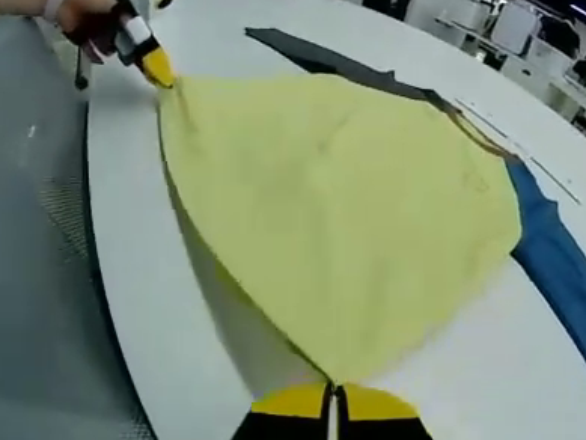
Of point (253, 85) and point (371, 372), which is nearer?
point (371, 372)

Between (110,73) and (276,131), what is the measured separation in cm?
31.6

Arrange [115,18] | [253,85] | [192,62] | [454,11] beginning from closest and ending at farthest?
[115,18] < [253,85] < [192,62] < [454,11]

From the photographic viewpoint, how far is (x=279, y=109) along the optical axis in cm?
34.2

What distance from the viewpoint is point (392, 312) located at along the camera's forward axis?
7.36 inches

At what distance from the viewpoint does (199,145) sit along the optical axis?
28.0cm

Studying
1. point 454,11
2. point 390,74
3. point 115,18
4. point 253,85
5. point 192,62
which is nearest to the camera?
point 115,18

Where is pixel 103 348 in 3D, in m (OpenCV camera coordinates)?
(-0.111, 0.071, 0.149)

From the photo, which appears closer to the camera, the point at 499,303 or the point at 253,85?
the point at 499,303

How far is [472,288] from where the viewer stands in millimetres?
208

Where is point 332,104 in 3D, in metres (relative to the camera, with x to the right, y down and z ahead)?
(0.045, -0.139, 0.364)

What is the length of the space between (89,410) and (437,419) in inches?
7.53

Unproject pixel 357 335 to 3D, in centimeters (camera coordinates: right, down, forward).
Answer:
(3.7, 6.7, 17.4)

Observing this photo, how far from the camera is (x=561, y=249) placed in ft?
0.838

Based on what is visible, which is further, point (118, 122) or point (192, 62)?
point (192, 62)

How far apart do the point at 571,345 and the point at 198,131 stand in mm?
397

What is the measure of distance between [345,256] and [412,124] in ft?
0.772

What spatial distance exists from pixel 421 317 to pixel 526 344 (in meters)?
0.095

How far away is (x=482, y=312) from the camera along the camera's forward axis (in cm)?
19.4

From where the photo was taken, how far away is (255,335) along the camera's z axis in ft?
0.555

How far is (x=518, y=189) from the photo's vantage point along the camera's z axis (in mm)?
316

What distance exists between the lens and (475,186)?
0.295 metres

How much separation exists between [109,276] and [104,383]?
0.070 meters
